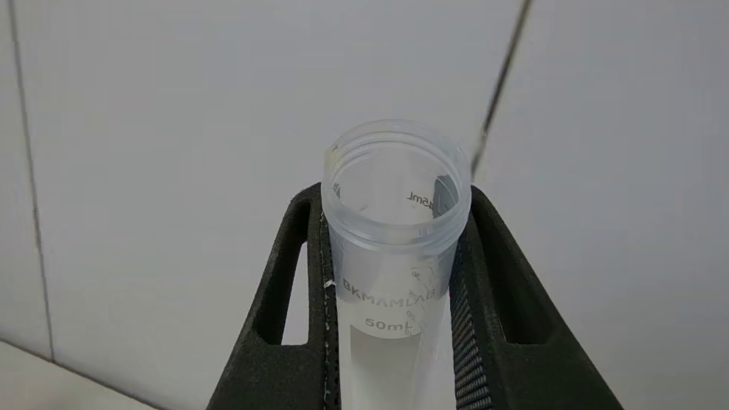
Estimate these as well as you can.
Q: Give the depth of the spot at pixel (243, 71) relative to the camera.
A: about 35.5 centimetres
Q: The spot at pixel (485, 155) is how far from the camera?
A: about 33.2 centimetres
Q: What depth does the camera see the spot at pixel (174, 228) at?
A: about 42.9 centimetres
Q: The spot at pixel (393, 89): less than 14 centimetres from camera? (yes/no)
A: no
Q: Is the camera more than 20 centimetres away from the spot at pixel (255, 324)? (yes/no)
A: no
